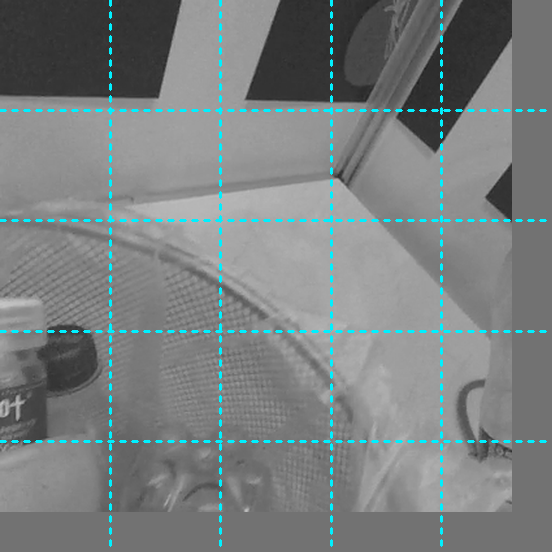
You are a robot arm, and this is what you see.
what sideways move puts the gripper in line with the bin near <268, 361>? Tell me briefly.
For the bin near <268, 361>: 1.2 inches left.

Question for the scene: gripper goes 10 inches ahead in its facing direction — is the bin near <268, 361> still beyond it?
Nope

